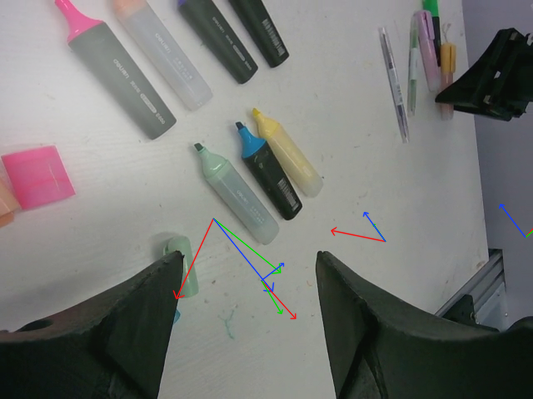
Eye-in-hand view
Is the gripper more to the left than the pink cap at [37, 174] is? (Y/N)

N

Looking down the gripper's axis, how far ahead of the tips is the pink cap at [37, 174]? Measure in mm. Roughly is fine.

47 millimetres

